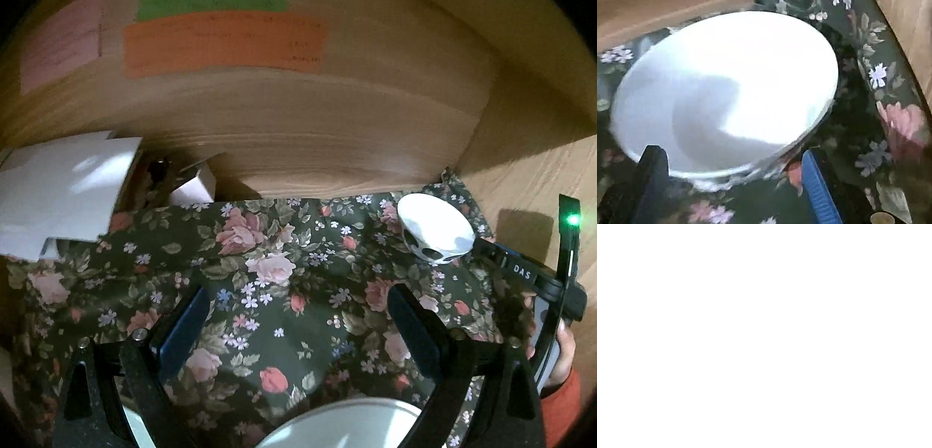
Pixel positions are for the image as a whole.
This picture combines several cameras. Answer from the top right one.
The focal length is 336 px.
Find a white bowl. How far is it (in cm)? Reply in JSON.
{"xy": [726, 89], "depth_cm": 25.9}
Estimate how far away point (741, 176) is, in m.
0.173
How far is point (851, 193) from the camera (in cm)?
8.6
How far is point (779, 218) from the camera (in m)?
0.185
